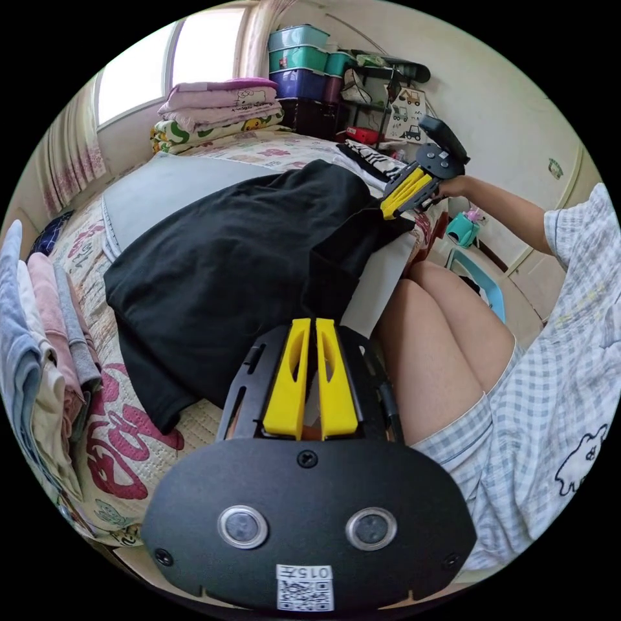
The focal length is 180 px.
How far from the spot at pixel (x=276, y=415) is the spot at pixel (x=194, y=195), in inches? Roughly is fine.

19 in

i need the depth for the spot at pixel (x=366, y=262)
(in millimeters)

266 mm

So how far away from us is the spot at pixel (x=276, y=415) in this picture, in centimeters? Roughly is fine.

6 cm

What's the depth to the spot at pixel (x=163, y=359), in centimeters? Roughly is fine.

14 cm

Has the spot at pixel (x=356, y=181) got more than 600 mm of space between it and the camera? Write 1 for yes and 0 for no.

0

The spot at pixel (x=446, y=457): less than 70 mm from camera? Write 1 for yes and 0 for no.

0

